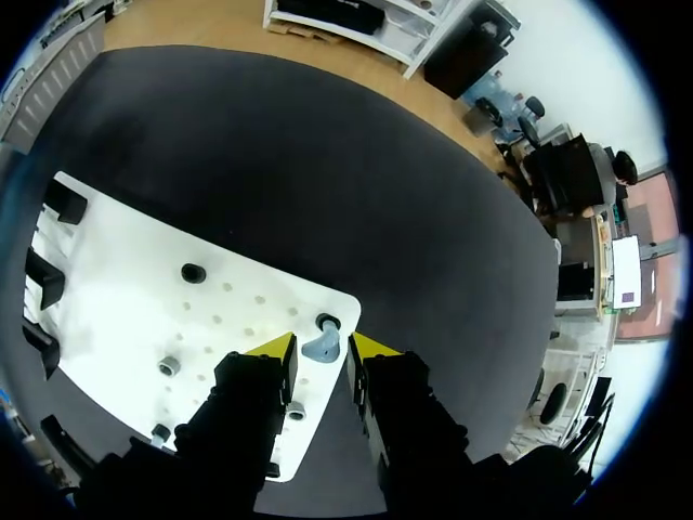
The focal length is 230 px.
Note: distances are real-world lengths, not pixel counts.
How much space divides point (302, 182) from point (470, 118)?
5.629 ft

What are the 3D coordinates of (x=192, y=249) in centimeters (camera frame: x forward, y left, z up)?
(11.7, 8.2, 0.2)

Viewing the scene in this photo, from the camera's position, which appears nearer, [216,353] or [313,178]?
[216,353]

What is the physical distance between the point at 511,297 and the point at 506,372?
0.290 ft

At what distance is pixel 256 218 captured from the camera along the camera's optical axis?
13.4cm

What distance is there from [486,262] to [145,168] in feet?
0.974

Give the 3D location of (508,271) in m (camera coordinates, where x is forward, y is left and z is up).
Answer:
(0.192, -0.189, -0.020)

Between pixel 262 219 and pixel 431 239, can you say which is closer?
pixel 262 219

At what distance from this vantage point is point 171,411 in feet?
0.314

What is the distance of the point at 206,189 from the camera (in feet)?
0.419

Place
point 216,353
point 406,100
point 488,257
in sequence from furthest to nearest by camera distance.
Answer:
point 406,100 > point 488,257 > point 216,353

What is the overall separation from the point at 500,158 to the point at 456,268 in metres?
1.857

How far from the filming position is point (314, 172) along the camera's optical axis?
0.148 m

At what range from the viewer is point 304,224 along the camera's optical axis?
0.142m

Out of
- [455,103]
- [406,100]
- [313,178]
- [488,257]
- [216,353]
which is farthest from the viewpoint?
[455,103]

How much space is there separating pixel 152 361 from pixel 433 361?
20.1cm

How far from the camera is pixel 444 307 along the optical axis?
0.162 metres

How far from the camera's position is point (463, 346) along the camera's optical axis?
0.536ft

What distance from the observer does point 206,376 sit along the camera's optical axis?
4.26 inches

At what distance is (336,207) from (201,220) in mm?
87

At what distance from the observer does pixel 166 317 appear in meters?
0.107

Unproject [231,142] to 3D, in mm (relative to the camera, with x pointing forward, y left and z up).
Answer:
(136, 70, 77)

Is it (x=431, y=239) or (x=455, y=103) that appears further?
(x=455, y=103)
